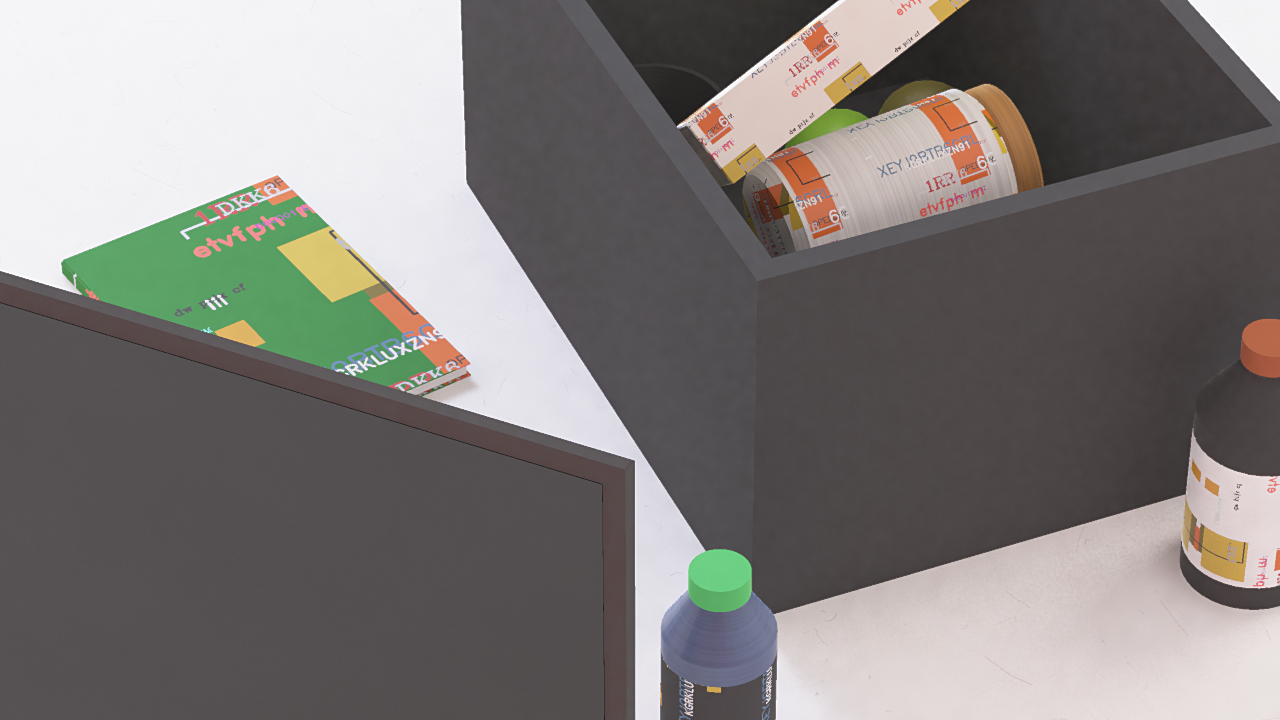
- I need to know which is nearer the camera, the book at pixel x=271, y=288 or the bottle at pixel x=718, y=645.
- The bottle
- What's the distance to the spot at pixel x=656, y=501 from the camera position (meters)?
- Approximately 2.29 m
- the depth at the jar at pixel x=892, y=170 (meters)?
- Approximately 2.23 m
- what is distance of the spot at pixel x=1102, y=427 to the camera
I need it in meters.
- Approximately 2.24 m
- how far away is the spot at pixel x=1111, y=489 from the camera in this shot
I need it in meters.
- Approximately 2.27 m
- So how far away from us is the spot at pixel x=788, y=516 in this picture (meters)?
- Approximately 2.19 m
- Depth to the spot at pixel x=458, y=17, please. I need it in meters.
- Approximately 2.63 m
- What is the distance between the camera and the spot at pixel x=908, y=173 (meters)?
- Approximately 2.23 m
